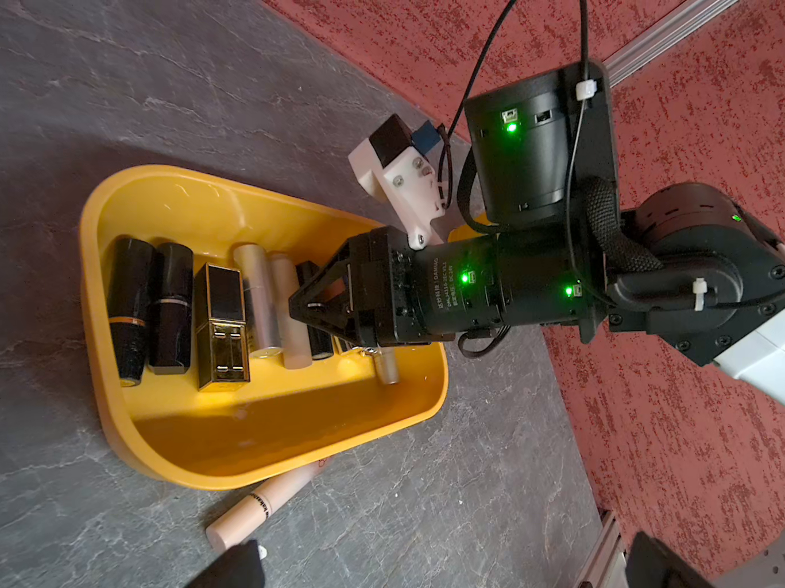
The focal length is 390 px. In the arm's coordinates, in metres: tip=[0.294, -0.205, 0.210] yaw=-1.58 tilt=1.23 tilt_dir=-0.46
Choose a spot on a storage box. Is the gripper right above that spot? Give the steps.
Storage box: pixel (209, 440)
Spot straight below the gripper: (151, 579)
Gap right in the picture ≈ 0.007 m
Gap up in the picture ≈ 0.071 m
Picture right, in the arm's axes = (cos(yaw), sin(yaw)) = (cos(-1.58), sin(-1.58)) = (-0.009, -1.000)
Picture up, in the arm's axes = (-sin(yaw), cos(yaw)) = (1.000, -0.009)
Move = gap right * picture right + gap up * picture up = 0.007 * (-0.009, -1.000) + 0.071 * (1.000, -0.009) = (0.071, -0.008) m
Target = tip + move = (0.294, -0.205) + (0.071, -0.008) = (0.365, -0.213) m
Length of the move = sqrt(0.071^2 + (-0.008)^2) = 0.071 m
Lined up (within 0.02 m)? 0.071 >= 0.02, so no
